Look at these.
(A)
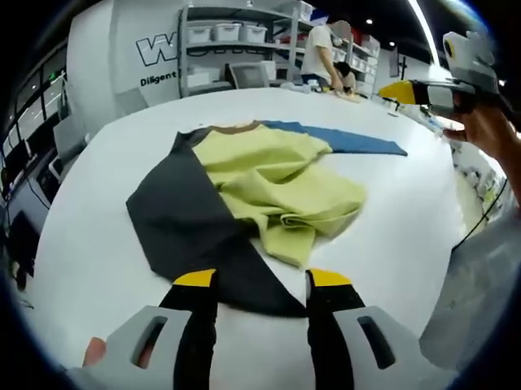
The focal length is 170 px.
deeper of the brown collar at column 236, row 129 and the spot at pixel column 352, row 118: spot at pixel column 352, row 118
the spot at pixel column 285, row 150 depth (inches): 9.4
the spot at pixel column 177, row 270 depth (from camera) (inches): 5.3
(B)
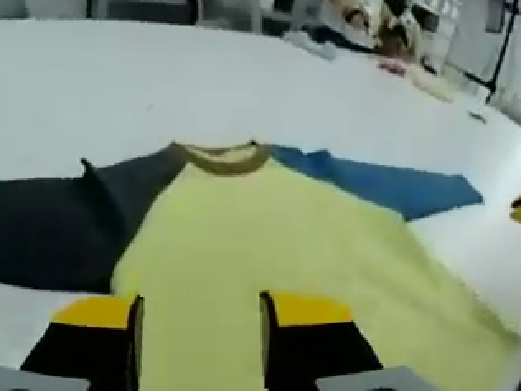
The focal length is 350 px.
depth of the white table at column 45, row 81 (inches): 18.2
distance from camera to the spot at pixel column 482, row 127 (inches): 41.4
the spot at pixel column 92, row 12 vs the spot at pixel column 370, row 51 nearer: spot at pixel column 370, row 51
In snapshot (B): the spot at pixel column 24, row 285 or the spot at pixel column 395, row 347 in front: spot at pixel column 24, row 285
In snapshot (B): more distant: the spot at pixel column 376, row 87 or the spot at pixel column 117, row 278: spot at pixel column 376, row 87
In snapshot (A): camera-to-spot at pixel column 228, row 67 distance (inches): 81.0
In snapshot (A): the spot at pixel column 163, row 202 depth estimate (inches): 7.2
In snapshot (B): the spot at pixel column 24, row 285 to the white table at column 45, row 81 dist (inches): 15.5
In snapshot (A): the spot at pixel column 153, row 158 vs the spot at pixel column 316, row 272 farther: spot at pixel column 153, row 158
